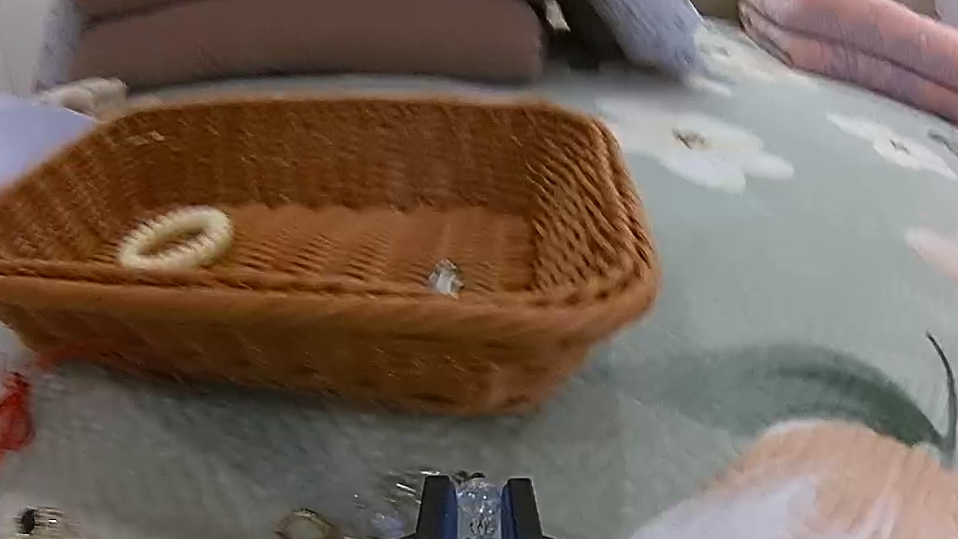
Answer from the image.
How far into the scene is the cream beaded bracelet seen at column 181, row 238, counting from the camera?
Depth: 252 millimeters.
